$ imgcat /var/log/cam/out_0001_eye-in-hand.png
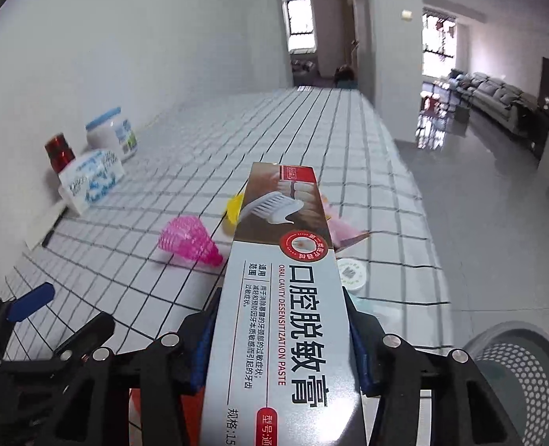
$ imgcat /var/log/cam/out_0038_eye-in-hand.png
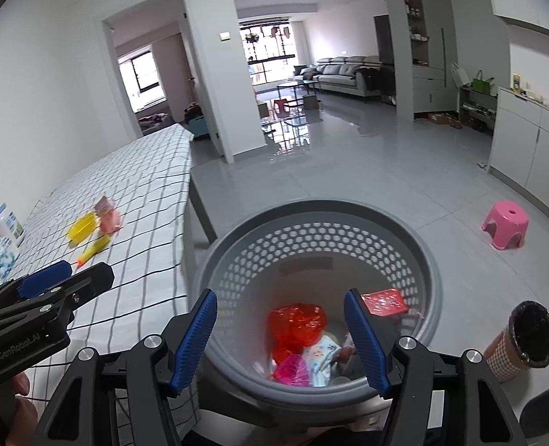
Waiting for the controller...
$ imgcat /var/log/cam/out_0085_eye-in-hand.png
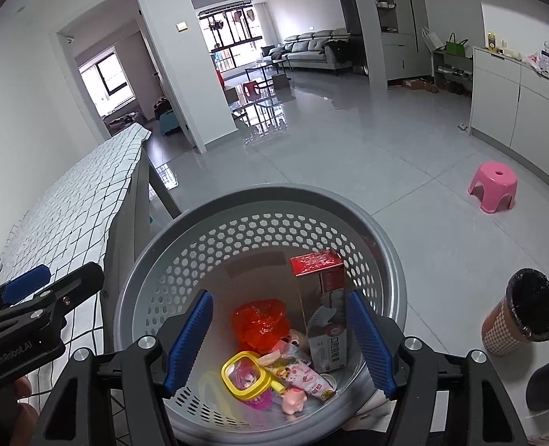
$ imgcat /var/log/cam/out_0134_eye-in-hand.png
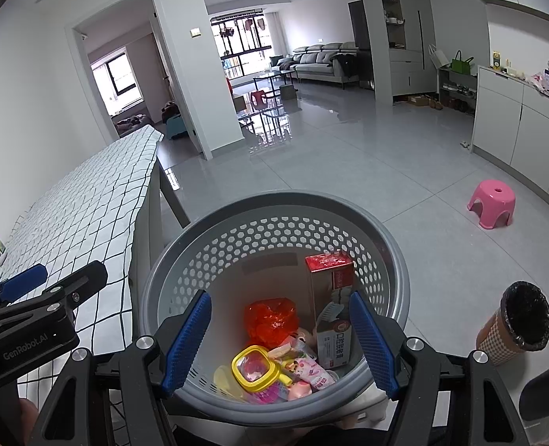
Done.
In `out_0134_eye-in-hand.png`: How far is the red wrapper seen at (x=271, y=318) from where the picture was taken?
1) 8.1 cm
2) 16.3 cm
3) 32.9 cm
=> 3
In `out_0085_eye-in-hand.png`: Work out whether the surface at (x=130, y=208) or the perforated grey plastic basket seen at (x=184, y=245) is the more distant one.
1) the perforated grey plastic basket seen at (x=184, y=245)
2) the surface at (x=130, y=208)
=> 2
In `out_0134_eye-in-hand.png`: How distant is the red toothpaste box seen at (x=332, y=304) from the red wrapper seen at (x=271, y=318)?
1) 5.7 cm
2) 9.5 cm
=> 2
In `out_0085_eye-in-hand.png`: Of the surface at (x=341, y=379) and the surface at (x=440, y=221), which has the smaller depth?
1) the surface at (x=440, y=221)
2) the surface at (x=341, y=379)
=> 2
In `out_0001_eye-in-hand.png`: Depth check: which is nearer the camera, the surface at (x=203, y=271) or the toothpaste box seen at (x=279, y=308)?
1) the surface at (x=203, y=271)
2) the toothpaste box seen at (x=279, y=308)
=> 2
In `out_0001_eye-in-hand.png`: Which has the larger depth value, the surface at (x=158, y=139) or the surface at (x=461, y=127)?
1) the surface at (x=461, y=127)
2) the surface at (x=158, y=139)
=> 1
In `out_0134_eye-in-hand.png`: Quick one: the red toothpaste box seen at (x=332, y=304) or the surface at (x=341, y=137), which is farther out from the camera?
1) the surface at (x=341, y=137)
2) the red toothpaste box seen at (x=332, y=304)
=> 1
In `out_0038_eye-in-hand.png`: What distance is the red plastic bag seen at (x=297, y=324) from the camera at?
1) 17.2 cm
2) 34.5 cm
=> 2
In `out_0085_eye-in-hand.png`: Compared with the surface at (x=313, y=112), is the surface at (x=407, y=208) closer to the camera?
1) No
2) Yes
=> 2
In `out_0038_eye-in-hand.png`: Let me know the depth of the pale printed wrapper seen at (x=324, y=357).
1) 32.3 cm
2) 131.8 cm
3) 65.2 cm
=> 1
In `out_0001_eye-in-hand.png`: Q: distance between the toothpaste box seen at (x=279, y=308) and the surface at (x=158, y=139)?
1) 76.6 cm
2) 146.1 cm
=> 1
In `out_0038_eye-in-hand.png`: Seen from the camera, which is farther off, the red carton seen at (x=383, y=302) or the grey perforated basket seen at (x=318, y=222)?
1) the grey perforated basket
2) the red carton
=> 1
